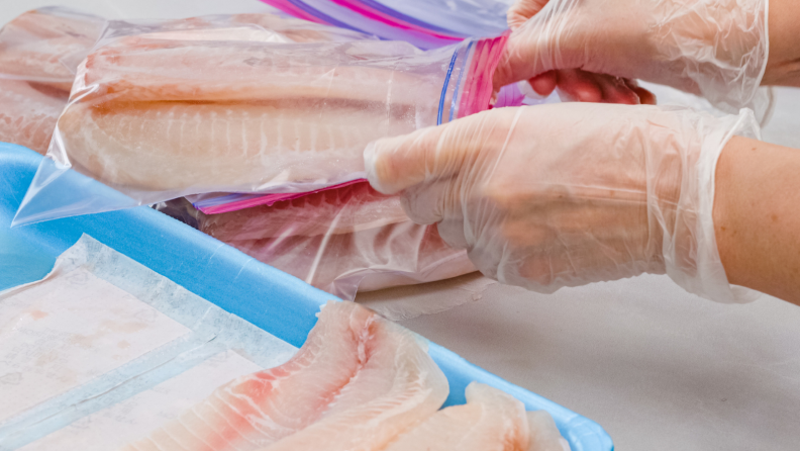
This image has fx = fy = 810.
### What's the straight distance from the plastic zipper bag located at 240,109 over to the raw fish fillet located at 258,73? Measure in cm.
My estimate is 2.0 cm.

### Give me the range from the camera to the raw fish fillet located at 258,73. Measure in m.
Roughly 0.409 m.

